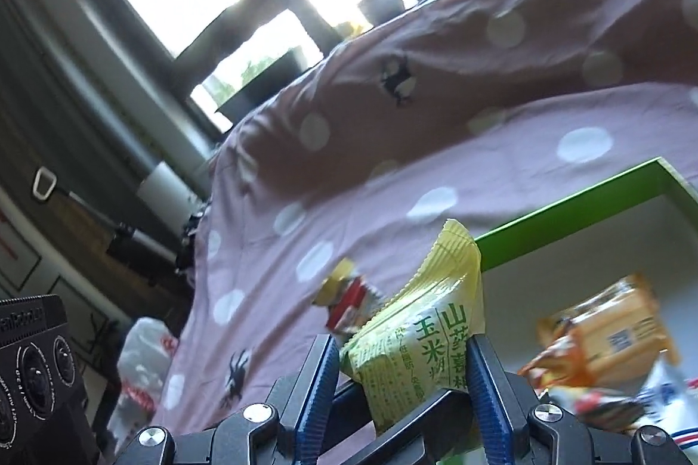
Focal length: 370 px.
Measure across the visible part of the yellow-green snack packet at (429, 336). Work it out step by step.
True span ≈ 5.7 cm
Endpoints: (370, 409), (480, 276)
Span in the image = √((480 - 370)² + (409 - 276)²) = 173 px
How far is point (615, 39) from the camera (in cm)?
38.3
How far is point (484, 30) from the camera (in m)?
0.496
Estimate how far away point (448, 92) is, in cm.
53.8
